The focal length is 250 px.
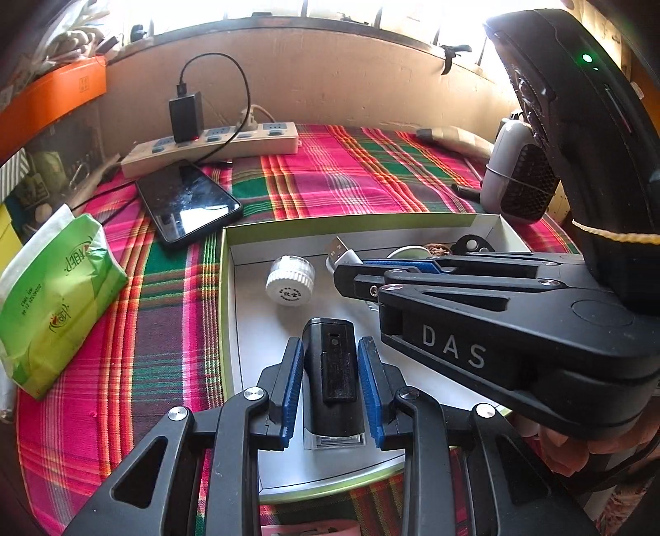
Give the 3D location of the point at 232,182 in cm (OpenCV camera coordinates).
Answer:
(-10.3, -10.4, 24.2)

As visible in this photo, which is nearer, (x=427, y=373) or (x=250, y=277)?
(x=427, y=373)

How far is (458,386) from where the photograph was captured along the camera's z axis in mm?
131

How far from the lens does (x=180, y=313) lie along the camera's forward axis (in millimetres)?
142

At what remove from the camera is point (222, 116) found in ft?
1.183

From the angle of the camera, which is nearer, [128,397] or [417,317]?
[417,317]

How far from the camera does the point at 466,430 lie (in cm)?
6.1

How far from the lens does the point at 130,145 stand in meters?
0.317

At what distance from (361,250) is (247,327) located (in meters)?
0.100

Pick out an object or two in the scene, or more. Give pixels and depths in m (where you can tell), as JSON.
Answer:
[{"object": "small grey fan", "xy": [516, 173], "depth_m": 0.212}, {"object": "phone", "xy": [188, 204], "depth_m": 0.198}, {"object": "white ribbed cap", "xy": [290, 274], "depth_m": 0.135}, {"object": "charger", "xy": [185, 118], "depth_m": 0.237}, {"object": "green tissue pack", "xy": [54, 297]}]

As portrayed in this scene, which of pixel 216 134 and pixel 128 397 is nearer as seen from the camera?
pixel 128 397

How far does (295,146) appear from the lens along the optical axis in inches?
11.61

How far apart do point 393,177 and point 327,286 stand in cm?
19.6

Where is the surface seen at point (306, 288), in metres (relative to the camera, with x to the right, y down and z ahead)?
(-0.013, 0.005, 0.139)

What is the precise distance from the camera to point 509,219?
261 millimetres

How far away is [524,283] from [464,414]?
0.048m

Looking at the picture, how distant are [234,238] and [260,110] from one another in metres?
0.312

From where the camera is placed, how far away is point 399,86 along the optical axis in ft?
1.283
